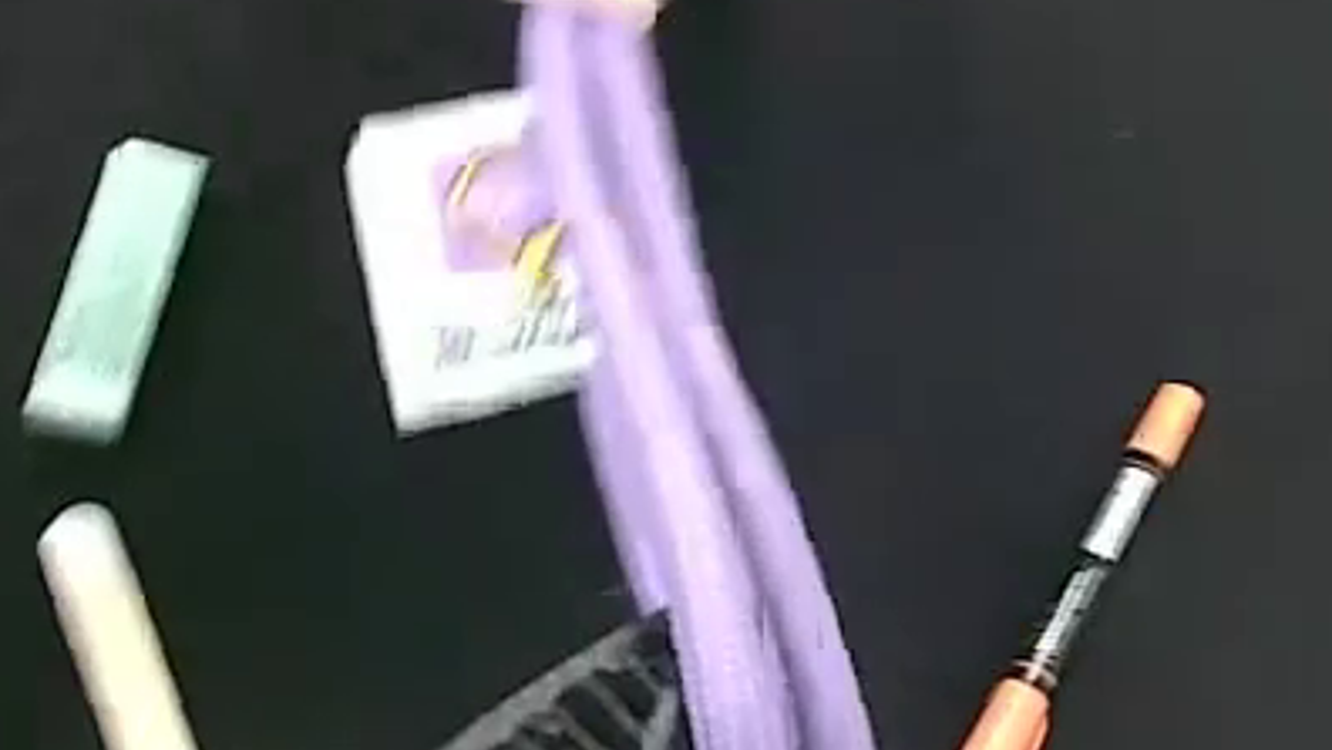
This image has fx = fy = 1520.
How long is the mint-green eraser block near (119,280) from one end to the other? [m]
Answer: Roughly 0.063 metres.
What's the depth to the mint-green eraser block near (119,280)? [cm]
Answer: Depth: 30.6 centimetres.
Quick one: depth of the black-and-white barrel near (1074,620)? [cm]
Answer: Roughly 36.2 centimetres.
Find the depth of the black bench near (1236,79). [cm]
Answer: It's roughly 44.1 centimetres from the lens.
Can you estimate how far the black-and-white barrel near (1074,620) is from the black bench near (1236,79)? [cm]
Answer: Roughly 17.4 centimetres.
